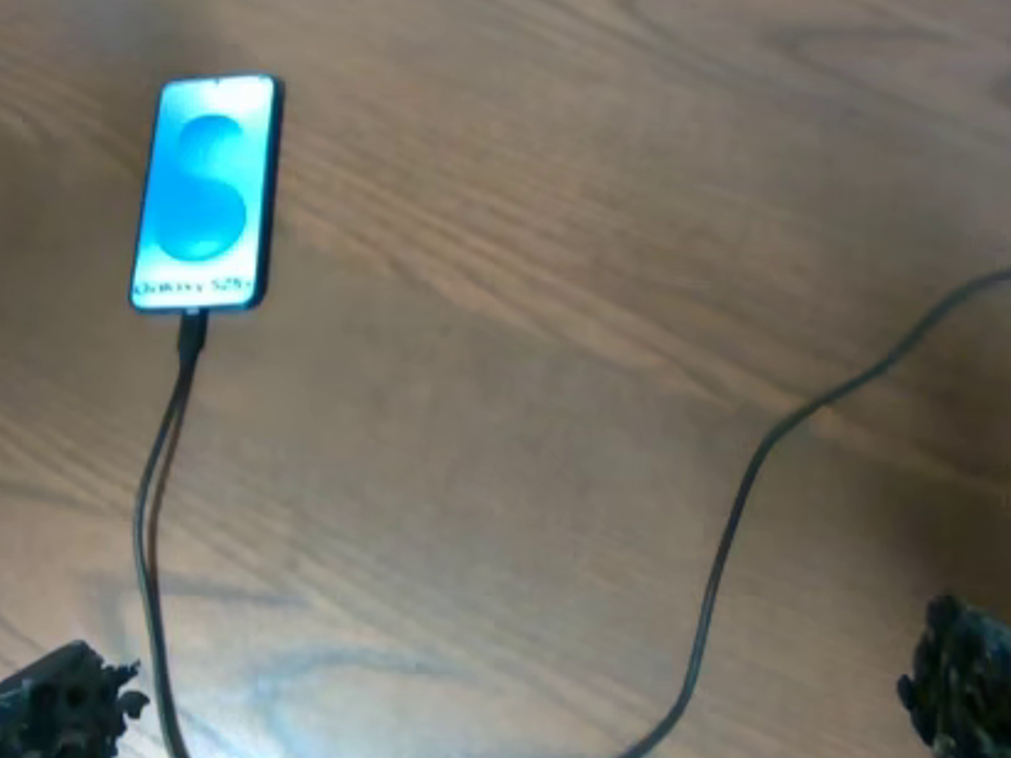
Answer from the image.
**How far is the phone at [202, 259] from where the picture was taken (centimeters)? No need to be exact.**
Depth: 45cm.

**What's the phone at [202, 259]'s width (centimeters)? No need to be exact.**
Close to 8cm.

